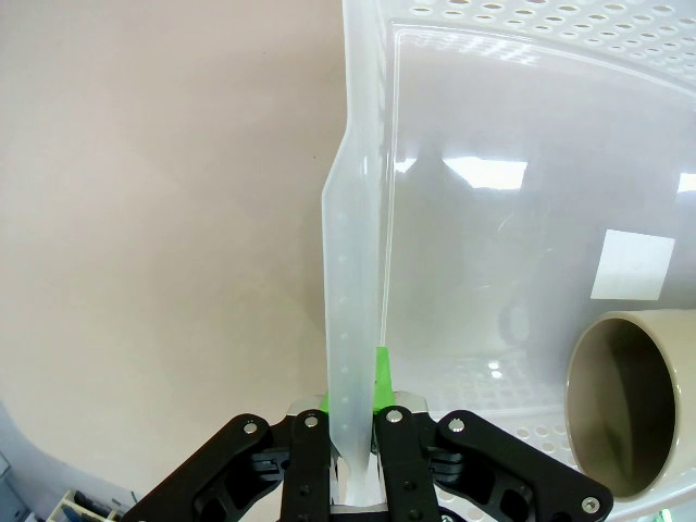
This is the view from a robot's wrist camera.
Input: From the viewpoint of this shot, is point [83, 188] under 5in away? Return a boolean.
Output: False
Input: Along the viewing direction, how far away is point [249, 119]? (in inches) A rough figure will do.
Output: 7in
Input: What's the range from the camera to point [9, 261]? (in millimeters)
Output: 224mm
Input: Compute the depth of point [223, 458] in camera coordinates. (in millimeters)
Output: 86mm
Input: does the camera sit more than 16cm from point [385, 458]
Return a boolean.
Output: False
